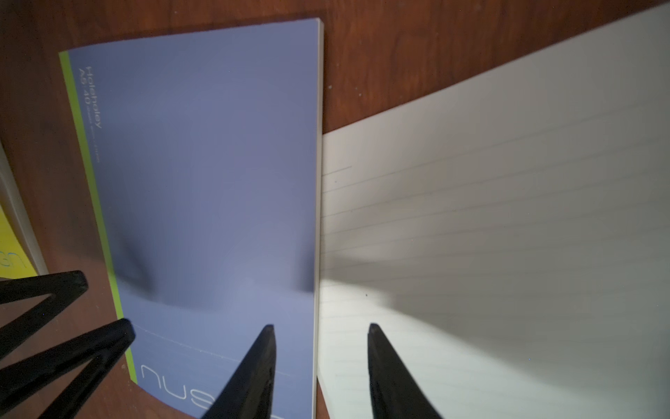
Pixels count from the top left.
pixel 502,404 depth from viewpoint	102 millimetres.
camera range to pixel 434,227	93 millimetres.
deeper of pixel 220,339 and pixel 296,172	Pixel 220,339.
